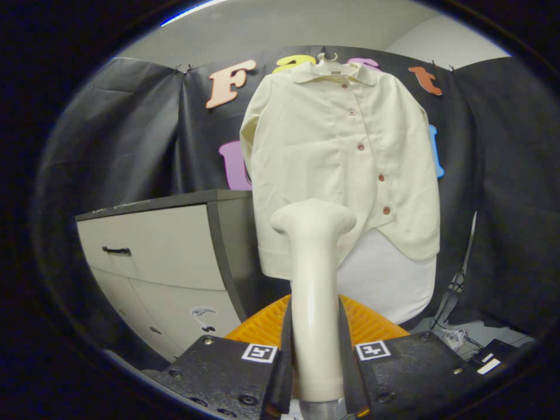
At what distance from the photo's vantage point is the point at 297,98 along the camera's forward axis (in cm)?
37.3

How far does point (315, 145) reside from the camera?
362mm

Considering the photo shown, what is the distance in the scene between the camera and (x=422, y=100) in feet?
2.001

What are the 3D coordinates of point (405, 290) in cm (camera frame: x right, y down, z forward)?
(26.5, 20.5, 31.5)

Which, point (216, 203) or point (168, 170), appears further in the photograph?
point (168, 170)

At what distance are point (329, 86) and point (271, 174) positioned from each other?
292 millimetres

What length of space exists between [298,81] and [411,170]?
14.38 inches

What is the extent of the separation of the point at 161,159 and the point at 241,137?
522 mm

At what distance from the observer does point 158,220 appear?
258 mm

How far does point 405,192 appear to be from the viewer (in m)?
0.341

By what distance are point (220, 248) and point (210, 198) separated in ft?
0.249

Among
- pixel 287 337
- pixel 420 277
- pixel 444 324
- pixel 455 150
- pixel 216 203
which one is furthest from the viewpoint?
pixel 444 324

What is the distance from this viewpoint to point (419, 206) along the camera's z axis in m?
0.328

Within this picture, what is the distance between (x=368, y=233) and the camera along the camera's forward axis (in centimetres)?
35.2

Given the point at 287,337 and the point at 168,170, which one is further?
the point at 168,170

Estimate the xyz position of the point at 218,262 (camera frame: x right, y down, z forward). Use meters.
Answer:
(-0.087, 0.080, 0.246)

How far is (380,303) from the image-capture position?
1.060ft

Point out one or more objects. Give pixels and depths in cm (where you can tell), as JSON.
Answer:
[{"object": "white board", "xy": [389, 280], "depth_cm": 32.8}, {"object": "hanger", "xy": [327, 62]}, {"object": "steamer", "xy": [314, 280], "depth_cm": 12.1}, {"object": "pale cabinet", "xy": [156, 256], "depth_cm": 26.7}]
